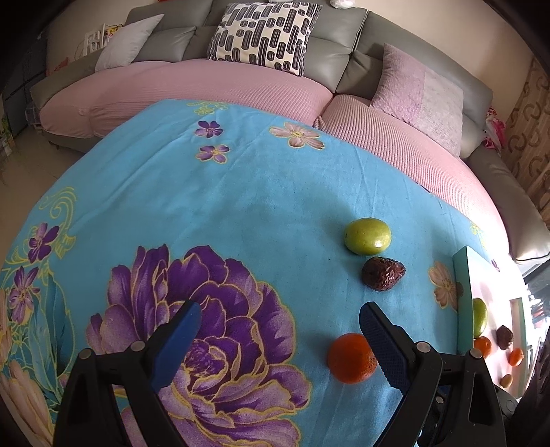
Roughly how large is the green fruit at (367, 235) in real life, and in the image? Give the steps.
Physical span ≈ 3.7 cm
Opposite edges: (367, 217), (367, 255)
Span in the image = 255 - 217 = 38 px
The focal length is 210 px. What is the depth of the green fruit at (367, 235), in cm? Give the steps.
Depth = focal length * physical span / span in the image = 210 * 3.7 / 38 = 20.4 cm
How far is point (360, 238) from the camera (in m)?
0.189
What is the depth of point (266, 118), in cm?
31.1
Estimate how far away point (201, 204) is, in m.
0.192
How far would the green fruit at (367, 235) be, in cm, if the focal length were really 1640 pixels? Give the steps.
Depth = focal length * physical span / span in the image = 1640 * 3.7 / 38 = 159.7 cm
